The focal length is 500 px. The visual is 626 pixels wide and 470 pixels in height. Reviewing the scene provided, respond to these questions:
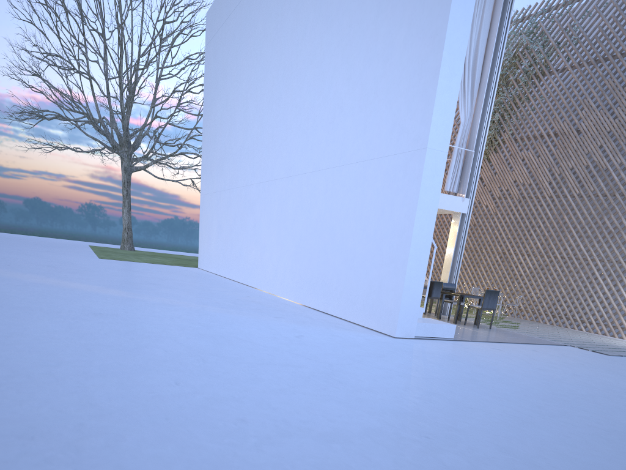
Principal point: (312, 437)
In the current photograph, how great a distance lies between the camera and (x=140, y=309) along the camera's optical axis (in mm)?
4059

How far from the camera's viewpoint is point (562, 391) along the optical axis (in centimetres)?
290

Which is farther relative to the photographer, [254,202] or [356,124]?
[254,202]

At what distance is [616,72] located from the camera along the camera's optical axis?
6.20 meters

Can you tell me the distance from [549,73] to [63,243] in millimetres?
13281

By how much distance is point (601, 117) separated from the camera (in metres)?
6.33

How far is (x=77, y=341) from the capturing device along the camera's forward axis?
8.86ft

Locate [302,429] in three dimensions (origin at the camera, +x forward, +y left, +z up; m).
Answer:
(1.77, 0.04, 0.03)

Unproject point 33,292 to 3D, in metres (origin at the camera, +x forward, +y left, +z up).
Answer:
(4.29, 2.39, 1.24)

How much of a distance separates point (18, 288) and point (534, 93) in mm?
7205

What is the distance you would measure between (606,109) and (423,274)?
453 centimetres

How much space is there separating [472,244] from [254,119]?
385 centimetres

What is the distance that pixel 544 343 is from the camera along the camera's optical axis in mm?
4895

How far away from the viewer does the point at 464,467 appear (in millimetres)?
1606

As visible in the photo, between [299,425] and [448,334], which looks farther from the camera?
[448,334]

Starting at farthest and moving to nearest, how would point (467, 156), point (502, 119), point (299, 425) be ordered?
1. point (502, 119)
2. point (467, 156)
3. point (299, 425)

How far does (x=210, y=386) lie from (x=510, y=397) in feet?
5.02

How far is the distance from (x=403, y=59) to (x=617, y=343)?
378 cm

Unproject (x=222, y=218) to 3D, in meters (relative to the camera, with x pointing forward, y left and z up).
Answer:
(8.66, 1.55, 3.77)

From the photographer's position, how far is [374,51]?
4226 millimetres

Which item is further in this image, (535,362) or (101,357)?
(535,362)

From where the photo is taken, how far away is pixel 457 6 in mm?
3395

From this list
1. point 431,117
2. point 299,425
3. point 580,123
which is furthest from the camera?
point 580,123
